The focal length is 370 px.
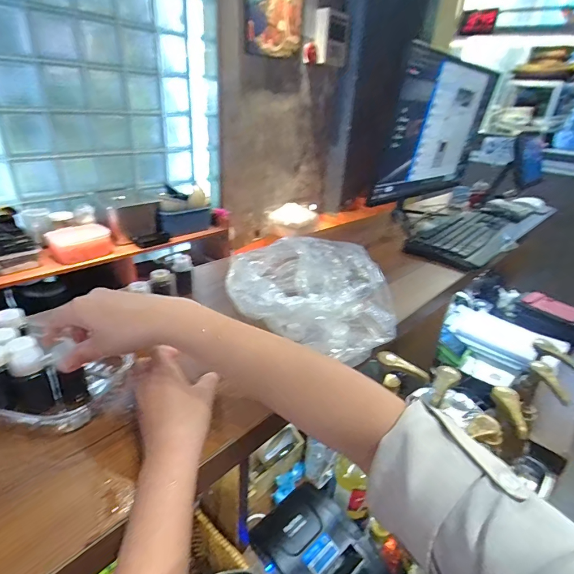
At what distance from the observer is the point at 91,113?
1771 mm

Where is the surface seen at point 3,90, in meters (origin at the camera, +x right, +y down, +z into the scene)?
(-1.154, -0.797, 1.509)

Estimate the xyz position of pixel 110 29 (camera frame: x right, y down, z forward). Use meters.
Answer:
(-0.795, -1.160, 1.675)

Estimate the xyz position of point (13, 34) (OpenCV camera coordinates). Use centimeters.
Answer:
(-107.1, -99.1, 145.6)

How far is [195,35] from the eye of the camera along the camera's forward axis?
2008 mm

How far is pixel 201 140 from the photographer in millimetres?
2295

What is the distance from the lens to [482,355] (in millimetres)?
1047

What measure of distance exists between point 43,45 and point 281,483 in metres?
1.893

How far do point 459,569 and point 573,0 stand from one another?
2.862 metres

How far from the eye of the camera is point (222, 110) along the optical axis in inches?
95.11

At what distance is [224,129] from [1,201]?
4.489 ft

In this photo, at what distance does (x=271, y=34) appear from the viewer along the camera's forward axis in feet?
7.908

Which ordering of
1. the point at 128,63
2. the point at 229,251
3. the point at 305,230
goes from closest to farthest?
the point at 128,63 → the point at 229,251 → the point at 305,230

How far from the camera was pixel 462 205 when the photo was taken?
1.255m

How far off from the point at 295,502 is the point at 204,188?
218.8 centimetres

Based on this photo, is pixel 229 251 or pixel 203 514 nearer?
pixel 203 514

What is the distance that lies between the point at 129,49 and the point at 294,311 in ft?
6.234

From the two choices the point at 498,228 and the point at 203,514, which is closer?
the point at 203,514

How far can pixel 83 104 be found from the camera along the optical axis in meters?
1.732

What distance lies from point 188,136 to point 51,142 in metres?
0.711

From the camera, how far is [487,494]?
0.234 metres

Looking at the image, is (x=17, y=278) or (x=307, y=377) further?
(x=17, y=278)

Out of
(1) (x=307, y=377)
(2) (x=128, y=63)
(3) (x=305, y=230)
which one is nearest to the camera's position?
(1) (x=307, y=377)
